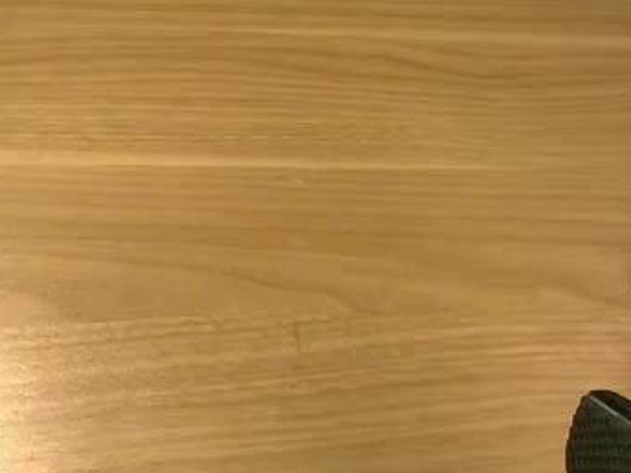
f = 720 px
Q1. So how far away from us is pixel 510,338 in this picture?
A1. approx. 27.6 cm

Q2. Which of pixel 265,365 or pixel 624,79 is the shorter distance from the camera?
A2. pixel 265,365

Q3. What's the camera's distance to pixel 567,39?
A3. approx. 43.8 cm

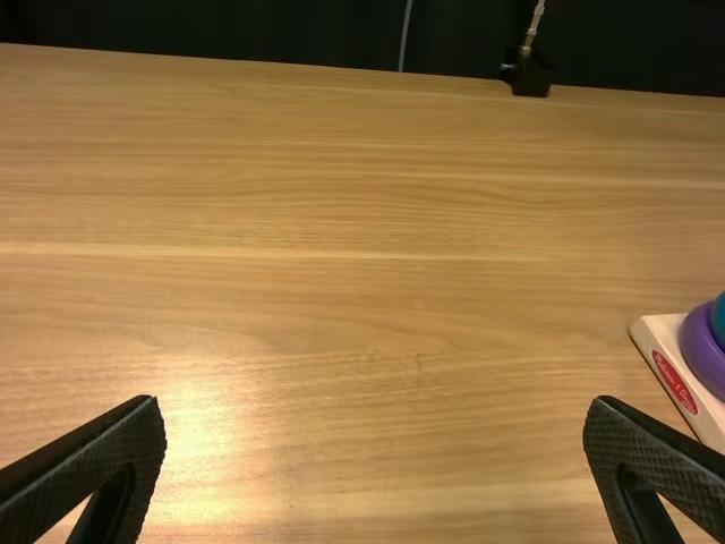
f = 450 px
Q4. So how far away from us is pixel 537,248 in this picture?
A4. approx. 33.7 cm

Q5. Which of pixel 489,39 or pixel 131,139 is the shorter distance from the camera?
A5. pixel 131,139

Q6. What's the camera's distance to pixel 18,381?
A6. approx. 22.0 cm

